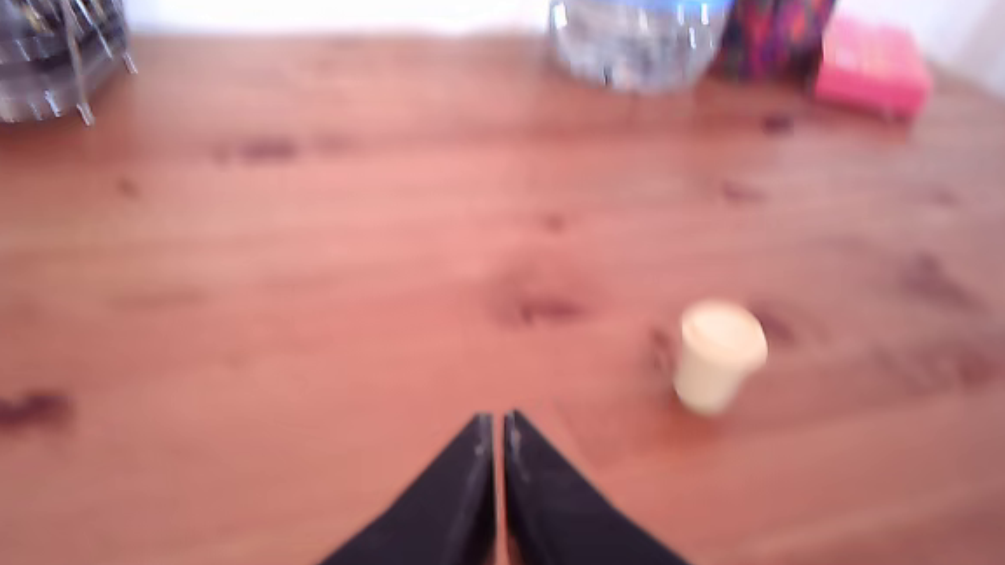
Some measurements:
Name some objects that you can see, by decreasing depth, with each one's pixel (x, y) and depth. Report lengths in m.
1. pink box: [878, 68], 0.694 m
2. small cream cup: [723, 342], 0.345 m

